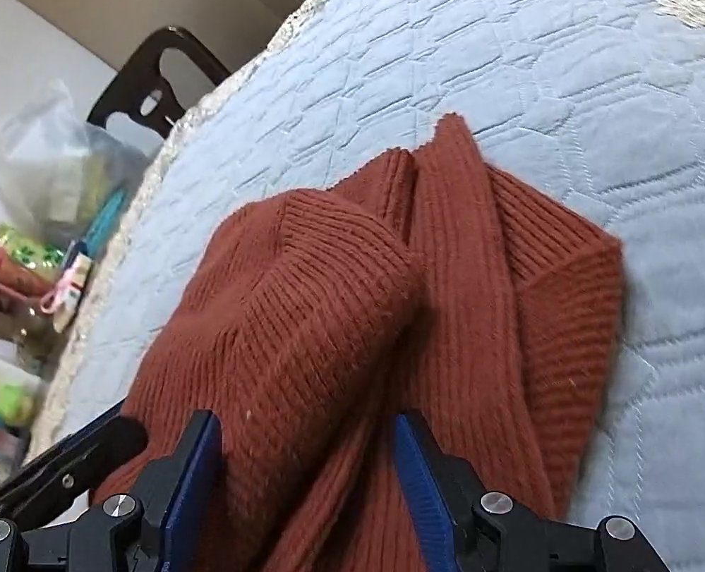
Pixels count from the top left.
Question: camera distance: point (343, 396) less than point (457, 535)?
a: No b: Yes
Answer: a

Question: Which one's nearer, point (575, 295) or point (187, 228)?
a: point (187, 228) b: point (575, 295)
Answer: b

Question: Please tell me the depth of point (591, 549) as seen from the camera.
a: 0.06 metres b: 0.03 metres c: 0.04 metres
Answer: a

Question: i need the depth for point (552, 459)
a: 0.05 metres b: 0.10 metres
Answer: b

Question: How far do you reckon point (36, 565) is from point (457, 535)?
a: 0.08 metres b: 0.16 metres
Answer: a

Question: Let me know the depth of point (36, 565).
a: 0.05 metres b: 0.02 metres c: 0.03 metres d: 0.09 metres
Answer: a

